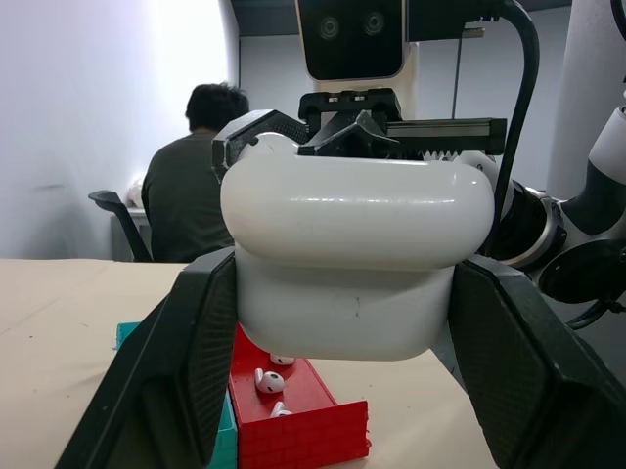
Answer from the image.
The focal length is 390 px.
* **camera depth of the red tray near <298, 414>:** 22 cm
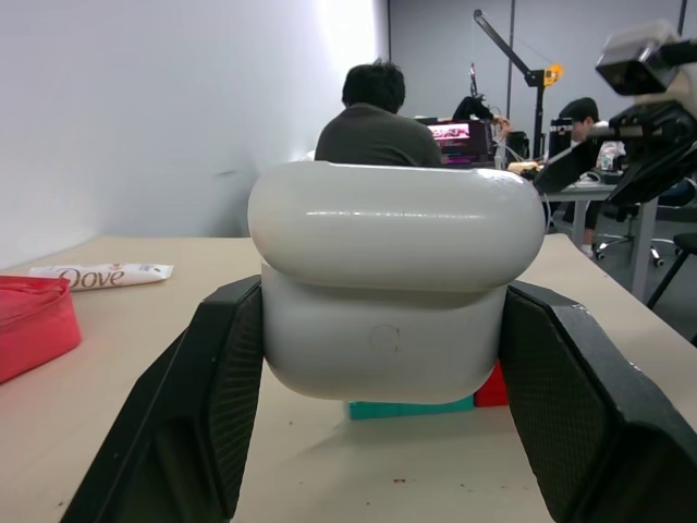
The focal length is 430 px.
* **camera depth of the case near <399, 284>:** 8 cm
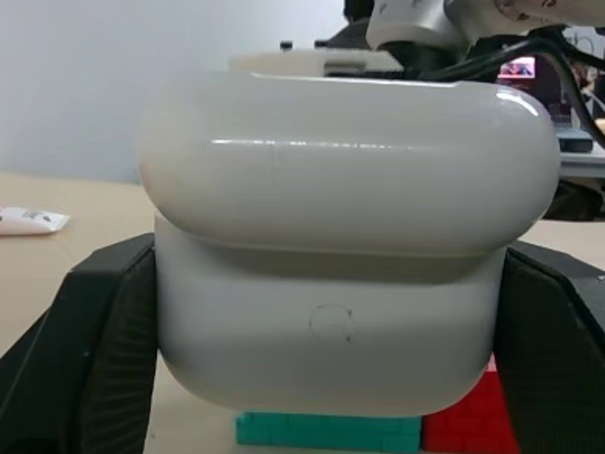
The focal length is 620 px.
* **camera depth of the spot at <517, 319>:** 9 cm
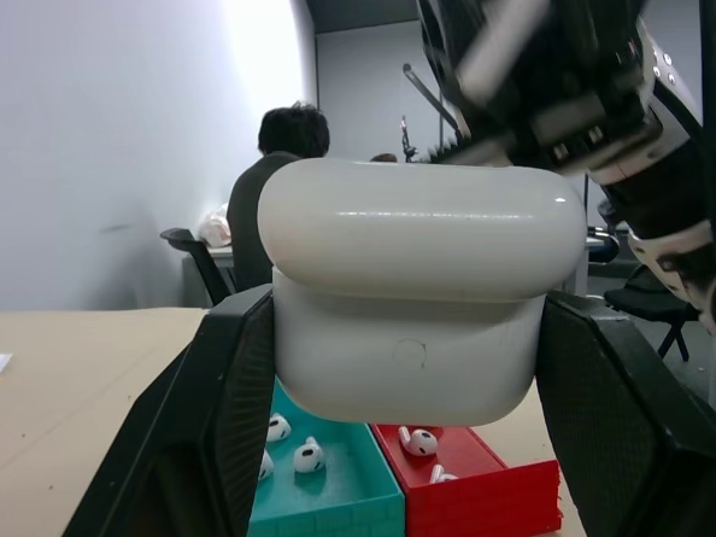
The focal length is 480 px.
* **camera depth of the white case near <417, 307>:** 8 cm
